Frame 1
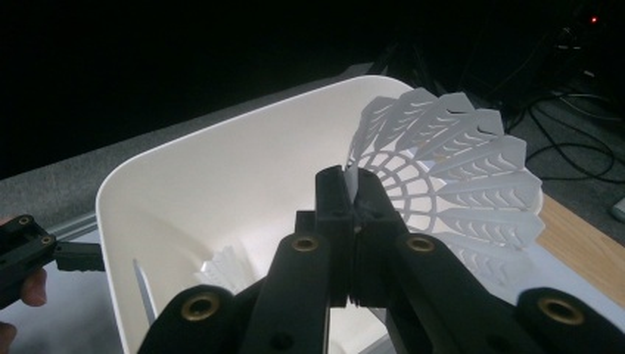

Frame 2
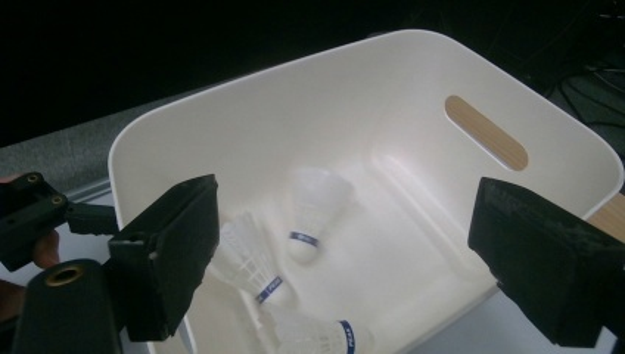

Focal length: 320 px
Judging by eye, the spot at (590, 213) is 0.5 ft from the camera.
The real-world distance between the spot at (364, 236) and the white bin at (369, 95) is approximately 0.4 ft.
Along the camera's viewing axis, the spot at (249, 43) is 4.1 ft out.
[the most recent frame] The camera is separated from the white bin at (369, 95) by 1.0 ft.
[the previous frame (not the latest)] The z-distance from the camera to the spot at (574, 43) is 4.5 ft.
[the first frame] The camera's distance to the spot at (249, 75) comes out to 4.3 ft.
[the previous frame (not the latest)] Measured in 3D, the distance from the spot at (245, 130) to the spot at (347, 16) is 4.2 ft.
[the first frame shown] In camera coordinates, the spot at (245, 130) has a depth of 0.9 ft.
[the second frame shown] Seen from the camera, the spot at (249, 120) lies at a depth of 0.8 ft.
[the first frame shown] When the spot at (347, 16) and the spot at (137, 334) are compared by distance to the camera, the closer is the spot at (137, 334).
